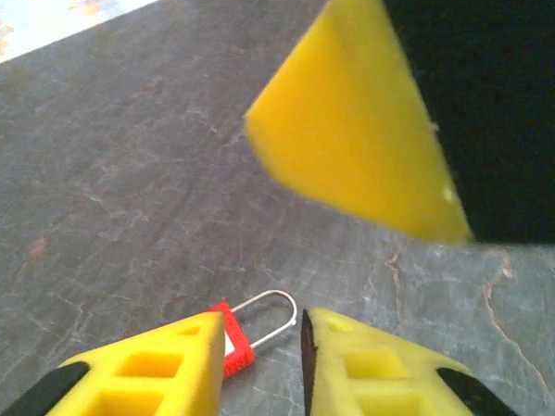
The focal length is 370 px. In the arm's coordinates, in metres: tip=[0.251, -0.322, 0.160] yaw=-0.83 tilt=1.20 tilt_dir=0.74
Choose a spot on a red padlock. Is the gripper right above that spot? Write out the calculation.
Red padlock: at (238, 348)
Spot straight below the gripper: below the picture
Gap right in the picture ≈ -0.015 m
Gap up in the picture ≈ 0.042 m
Picture right, in the arm's axes = (cos(yaw), sin(yaw)) = (cos(-0.83), sin(-0.83)) = (0.675, -0.738)
Picture up, in the arm's axes = (-sin(yaw), cos(yaw)) = (0.738, 0.675)
Move = gap right × picture right + gap up × picture up = -0.015 × (0.675, -0.738) + 0.042 × (0.738, 0.675) = (0.021, 0.039) m
Target = tip + move = (0.251, -0.322) + (0.021, 0.039) = (0.272, -0.283) m
Distance to move = √(0.021² + 0.039²) = 0.044 m
Lined up (within 0.02 m)? 0.044 ≥ 0.02, so no
